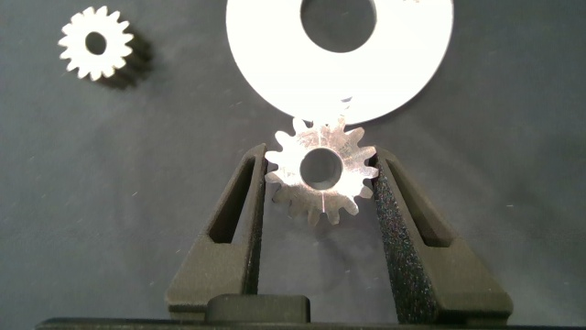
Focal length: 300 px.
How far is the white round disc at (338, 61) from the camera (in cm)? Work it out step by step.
Physical size ≈ 12.7 cm
Edges: (235, 61), (439, 61)
Size in the image = 439 - 235 = 204 px
Depth = focal length × physical size / size in the image = 300 × 12.7 / 204 = 18.7 cm
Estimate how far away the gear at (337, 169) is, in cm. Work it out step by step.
Physical size ≈ 3.9 cm
Edges: (267, 173), (376, 168)
Size in the image = √((376 - 267)² + (173 - 168)²) = 109 px
Depth = focal length × physical size / size in the image = 300 × 3.9 / 109 = 10.7 cm
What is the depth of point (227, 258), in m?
0.072
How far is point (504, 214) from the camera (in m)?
0.190
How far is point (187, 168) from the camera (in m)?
0.194
